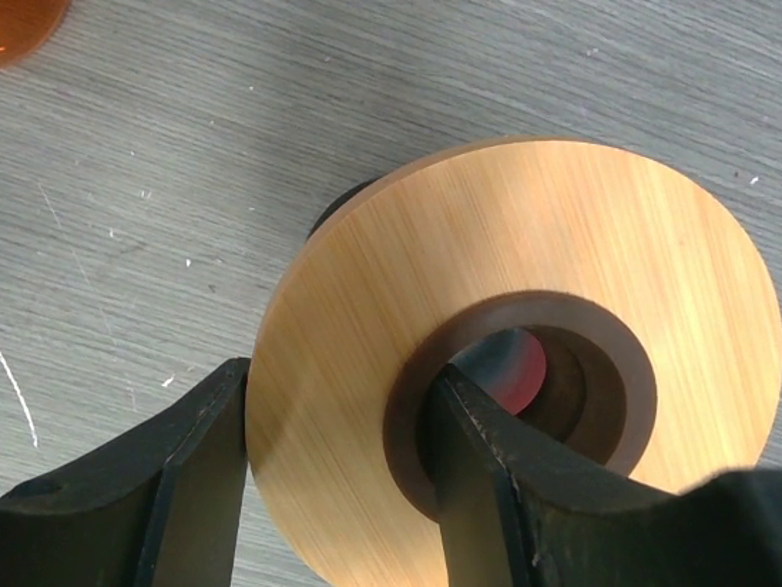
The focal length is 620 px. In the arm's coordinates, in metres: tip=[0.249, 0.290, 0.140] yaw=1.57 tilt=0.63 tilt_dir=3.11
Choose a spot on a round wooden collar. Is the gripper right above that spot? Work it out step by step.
Round wooden collar: at (556, 237)
Going straight down, the gripper lands at: (337, 375)
Error right in the picture ≈ 0.043 m
Error up in the picture ≈ 0.036 m
Picture right, in the arm's axes = (cos(yaw), sin(yaw)) = (cos(1.57), sin(1.57)) = (0.001, 1.000)
Picture up, in the arm's axes = (-sin(yaw), cos(yaw)) = (-1.000, 0.001)
Move = error right * picture right + error up * picture up = 0.043 * (0.001, 1.000) + 0.036 * (-1.000, 0.001) = (-0.036, 0.043) m
New position = tip + move = (0.249, 0.290) + (-0.036, 0.043) = (0.213, 0.333) m
Length of the move = sqrt((-0.036)^2 + 0.043^2) = 0.056 m
Lined up (within 0.02 m)? 0.056 >= 0.02, so no
